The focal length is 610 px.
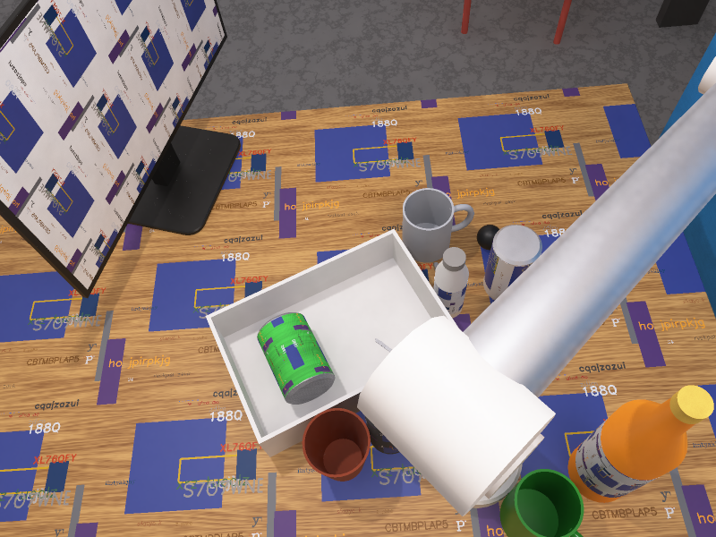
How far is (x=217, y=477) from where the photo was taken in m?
0.815

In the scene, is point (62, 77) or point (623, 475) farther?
point (62, 77)

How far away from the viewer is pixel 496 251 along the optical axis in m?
0.823

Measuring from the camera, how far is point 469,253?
0.961 meters

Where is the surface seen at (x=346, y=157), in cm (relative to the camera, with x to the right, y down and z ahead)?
(-2.0, -19.7, 107.3)

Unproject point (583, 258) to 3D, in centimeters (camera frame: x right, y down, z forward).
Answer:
(17.2, -0.8, 46.5)

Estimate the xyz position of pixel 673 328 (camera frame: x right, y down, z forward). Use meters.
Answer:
(0.456, 0.087, 0.878)

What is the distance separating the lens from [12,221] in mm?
707

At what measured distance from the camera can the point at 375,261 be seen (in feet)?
3.102

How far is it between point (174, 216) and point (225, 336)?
9.63 inches

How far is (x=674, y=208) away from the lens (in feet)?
1.648

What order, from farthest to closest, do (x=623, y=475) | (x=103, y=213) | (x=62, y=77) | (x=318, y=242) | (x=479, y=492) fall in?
(x=318, y=242)
(x=103, y=213)
(x=62, y=77)
(x=623, y=475)
(x=479, y=492)

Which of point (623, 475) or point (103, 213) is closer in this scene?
point (623, 475)

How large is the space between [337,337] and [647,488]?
455 mm

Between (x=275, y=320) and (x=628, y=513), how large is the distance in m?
0.517

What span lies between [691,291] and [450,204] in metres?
0.382

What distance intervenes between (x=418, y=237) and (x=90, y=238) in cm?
46.8

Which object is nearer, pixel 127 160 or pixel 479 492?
pixel 479 492

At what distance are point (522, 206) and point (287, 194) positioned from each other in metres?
0.393

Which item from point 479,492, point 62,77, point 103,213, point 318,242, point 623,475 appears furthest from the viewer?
point 318,242

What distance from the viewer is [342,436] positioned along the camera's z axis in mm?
819

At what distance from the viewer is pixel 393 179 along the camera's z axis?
104.3 cm

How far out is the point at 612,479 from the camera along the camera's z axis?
672 mm
